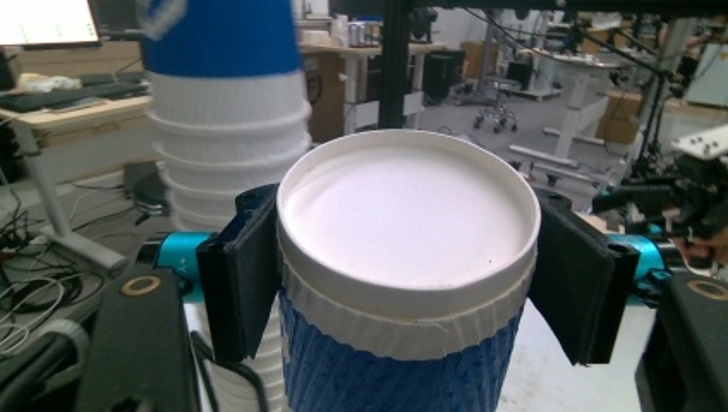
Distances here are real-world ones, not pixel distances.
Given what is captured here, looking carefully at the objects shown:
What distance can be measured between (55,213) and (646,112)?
8.181ft

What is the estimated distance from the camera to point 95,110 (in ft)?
3.790

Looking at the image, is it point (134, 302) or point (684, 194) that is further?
point (684, 194)

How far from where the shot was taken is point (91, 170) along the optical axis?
1.596 m

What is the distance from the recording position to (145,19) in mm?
159

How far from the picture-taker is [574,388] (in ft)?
1.163

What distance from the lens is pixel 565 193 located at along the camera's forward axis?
2.199 m

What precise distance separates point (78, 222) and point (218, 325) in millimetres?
2112

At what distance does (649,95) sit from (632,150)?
0.252 metres

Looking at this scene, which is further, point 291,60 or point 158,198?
point 158,198

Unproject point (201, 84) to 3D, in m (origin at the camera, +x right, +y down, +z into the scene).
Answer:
(-0.070, -0.052, 0.162)

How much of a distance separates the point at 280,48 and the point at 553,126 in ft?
12.536

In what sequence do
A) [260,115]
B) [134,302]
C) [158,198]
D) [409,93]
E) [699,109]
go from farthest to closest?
[699,109] → [409,93] → [158,198] → [260,115] → [134,302]

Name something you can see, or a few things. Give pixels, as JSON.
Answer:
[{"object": "cup", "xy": [404, 284]}]

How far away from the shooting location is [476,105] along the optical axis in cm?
406.2

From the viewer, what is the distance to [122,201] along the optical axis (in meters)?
1.927

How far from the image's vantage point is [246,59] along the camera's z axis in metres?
0.162

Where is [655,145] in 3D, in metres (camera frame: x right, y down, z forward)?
(1.342, -0.270, 1.694)
